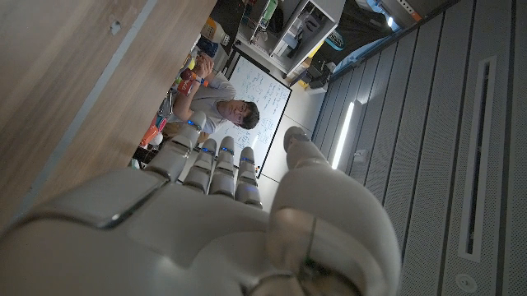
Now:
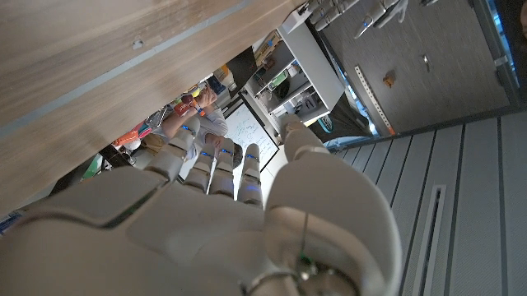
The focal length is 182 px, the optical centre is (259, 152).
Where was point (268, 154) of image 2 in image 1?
[283, 100]
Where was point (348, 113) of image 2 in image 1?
[359, 16]
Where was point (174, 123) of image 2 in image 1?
[184, 105]
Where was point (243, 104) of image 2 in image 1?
[240, 56]
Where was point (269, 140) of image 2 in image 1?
[279, 84]
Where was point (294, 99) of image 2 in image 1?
[293, 28]
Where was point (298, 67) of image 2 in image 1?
out of view
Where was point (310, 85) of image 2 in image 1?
[307, 1]
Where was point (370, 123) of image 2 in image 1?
[388, 17]
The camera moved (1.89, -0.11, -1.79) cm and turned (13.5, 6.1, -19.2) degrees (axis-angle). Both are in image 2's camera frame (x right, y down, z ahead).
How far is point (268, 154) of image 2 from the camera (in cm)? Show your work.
In image 1: (283, 100)
Lens distortion: small
Corrected for the turn = (283, 100) rotated by (-13.5, -6.1, 19.2) degrees = (271, 151)
Disparity in x = 271 - 268 = 3 px, too small to triangulate
Depth ~ 244.0 cm
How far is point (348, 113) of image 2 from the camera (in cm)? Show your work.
In image 1: (359, 16)
Lens distortion: small, but non-square pixels can throw off triangulation
Depth ~ 238.0 cm
